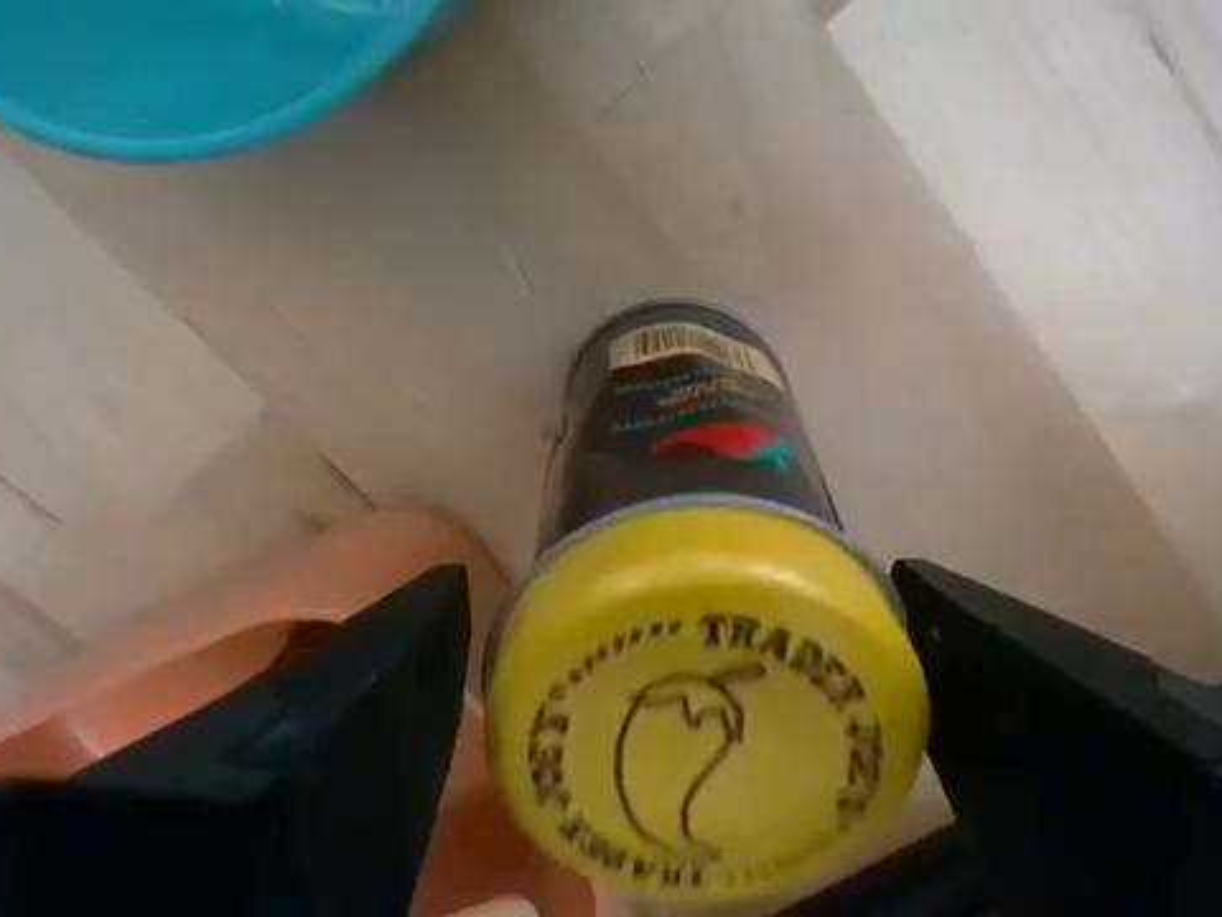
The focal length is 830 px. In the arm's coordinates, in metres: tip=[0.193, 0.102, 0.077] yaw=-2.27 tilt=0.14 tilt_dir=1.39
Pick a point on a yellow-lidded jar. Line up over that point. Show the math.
Yellow-lidded jar: at (691, 635)
Spot straight below the gripper: (688, 598)
Gap right in the image ≈ 0.000 m
Gap up in the image ≈ 0.012 m, ignoring height (the point only appears below the landing spot because of the viewpoint)
Image right, in the arm's axes = (cos(yaw), sin(yaw)) = (cos(-2.27), sin(-2.27)) = (-0.644, -0.765)
Image up, in the arm's axes = (-sin(yaw), cos(yaw)) = (0.765, -0.644)
Move = gap right · image right + gap up · image up = 0.000 · (-0.644, -0.765) + 0.012 · (0.765, -0.644) = (0.009, -0.008) m
Target = tip + move = (0.193, 0.102) + (0.009, -0.008) = (0.202, 0.094) m
Length of the move = √(0.009² + (-0.008)²) = 0.012 m
Lined up to begin with (within 0.02 m)? 0.012 < 0.02, so yes
